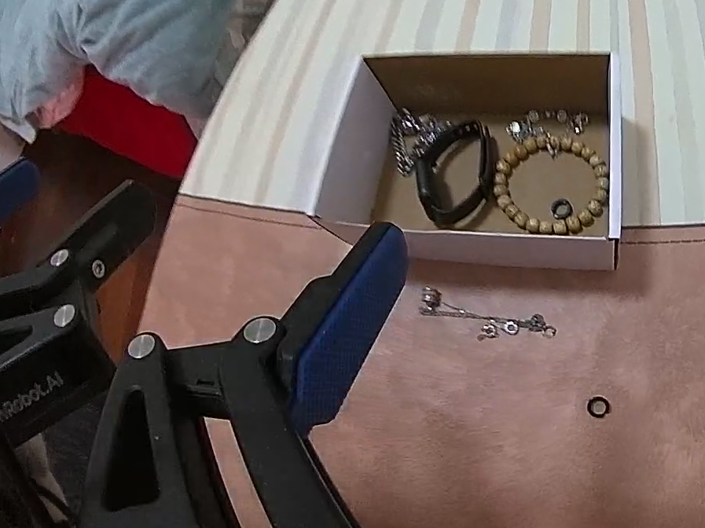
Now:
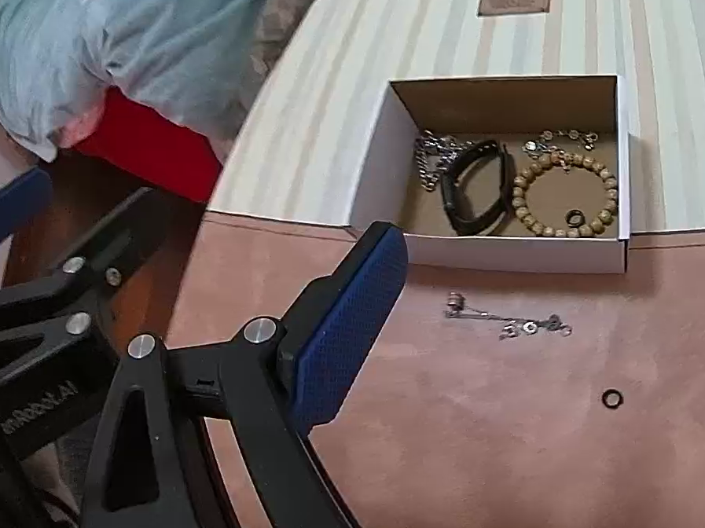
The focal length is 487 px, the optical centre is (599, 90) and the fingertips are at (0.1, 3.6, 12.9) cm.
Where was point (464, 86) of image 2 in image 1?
[445, 62]
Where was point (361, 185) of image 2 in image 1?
[330, 167]
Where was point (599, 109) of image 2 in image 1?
[590, 90]
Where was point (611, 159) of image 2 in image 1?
[601, 144]
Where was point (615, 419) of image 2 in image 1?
[602, 428]
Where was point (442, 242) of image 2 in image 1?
[421, 236]
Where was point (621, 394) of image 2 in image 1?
[609, 402]
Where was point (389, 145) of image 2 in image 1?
[362, 125]
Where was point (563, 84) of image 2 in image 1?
[551, 62]
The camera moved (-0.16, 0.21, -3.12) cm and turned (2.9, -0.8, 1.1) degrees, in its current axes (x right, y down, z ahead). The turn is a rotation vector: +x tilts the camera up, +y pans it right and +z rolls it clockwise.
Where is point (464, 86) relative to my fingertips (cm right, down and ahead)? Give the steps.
In image 1: (445, 62)
Lens distortion: too large to triangulate
Depth by eye ≈ 34.6 cm
Right of the camera ≈ -9.8 cm
Down from the camera ≈ -0.3 cm
Offset = (right, down, depth) − fingertips = (-9.8, -0.3, 34.6) − (0.1, 3.6, 12.9) = (-9.9, -3.9, 21.7) cm
Between the fingers? no
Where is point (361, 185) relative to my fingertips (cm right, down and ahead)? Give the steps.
In image 1: (330, 167)
Lens distortion: too large to triangulate
Depth by eye ≈ 29.3 cm
Right of the camera ≈ -15.9 cm
Down from the camera ≈ 6.3 cm
Offset = (right, down, depth) − fingertips = (-15.9, 6.3, 29.3) − (0.1, 3.6, 12.9) = (-16.0, 2.7, 16.4) cm
Between the fingers? no
